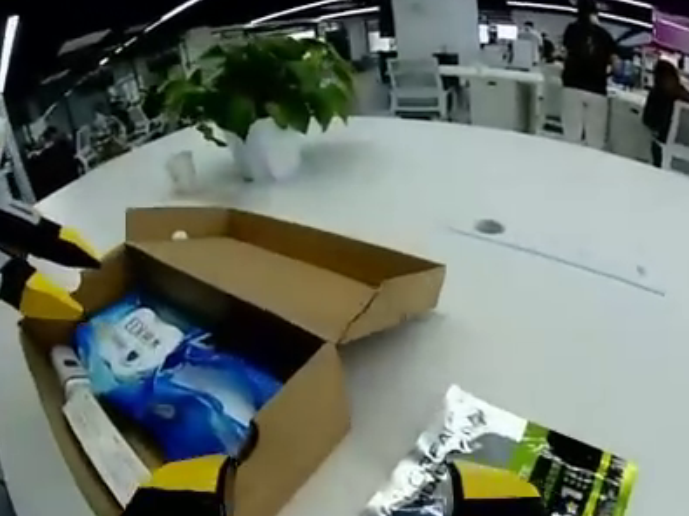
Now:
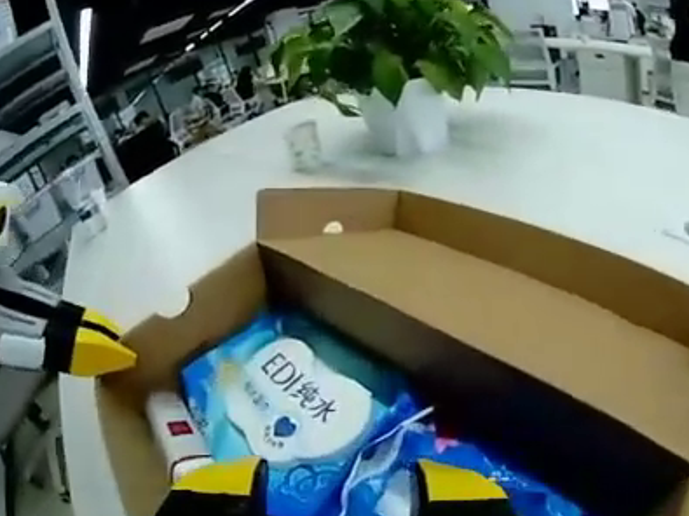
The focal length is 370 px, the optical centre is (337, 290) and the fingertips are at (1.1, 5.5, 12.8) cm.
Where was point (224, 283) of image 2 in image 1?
[103, 270]
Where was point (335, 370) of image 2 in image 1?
[166, 322]
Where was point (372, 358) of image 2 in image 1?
[191, 315]
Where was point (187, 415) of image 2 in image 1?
[76, 357]
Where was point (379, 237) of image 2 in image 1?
[209, 241]
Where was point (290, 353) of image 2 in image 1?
[142, 316]
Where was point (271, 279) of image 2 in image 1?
[133, 269]
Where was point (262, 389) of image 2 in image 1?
[123, 338]
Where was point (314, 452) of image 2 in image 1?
[147, 367]
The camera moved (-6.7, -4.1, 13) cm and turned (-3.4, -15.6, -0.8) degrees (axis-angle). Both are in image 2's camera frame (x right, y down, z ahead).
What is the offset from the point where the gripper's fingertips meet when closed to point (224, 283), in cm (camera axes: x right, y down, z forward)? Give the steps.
Same point in image 1: (103, 270)
Lens distortion: too large to triangulate
Depth ≈ 25.8 cm
Right of the camera ≈ -8.2 cm
Down from the camera ≈ -0.5 cm
Offset = (right, down, depth) − fingertips = (-8.2, -0.5, 25.8) − (1.1, 5.5, 12.8) = (-9.3, -6.0, 13.0) cm
Between the fingers? no
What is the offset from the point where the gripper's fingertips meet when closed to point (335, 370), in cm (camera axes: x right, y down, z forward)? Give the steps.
Same point in image 1: (166, 322)
Lens distortion: noticeable, but triangulation still works here
With the camera's turn undone = (166, 322) rotated by (3.4, 15.6, 0.8) degrees = (277, 297)
Parallax in y = 297 − 370 = -73 px
Pixels from centre = 297 − 290 = 7 px
Depth = (focal length × move down − pixels from centre × move ahead) ÷ parallax = (370 × (-4.1) − 7 × 13) ÷ (-73) = (-1517 − 91) ÷ (-73) = -1608 ÷ (-73) = 22.0 cm
Right of the camera = (x − centre x) × depth ÷ focal length = (335 − 337) × 22.0 ÷ 370 = -0.1 cm
Down from the camera = (y − centre y) × depth ÷ focal length = (370 − 290) × 22.0 ÷ 370 = 4.8 cm
Offset = (right, down, depth) − fingertips = (-0.1, 4.8, 22.0) − (1.1, 5.5, 12.8) = (-1.2, -0.7, 9.2) cm
Between the fingers? no
